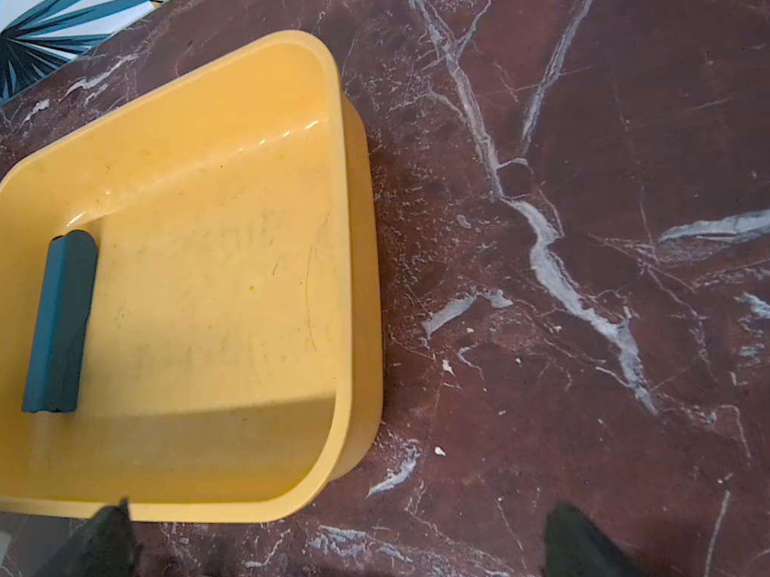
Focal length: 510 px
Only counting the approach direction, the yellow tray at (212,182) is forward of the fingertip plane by 31.4 cm.
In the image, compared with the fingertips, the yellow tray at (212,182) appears higher.
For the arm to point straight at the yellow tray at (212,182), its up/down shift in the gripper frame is 5.1 cm down.
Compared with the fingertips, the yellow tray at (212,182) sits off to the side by 9.8 cm left.
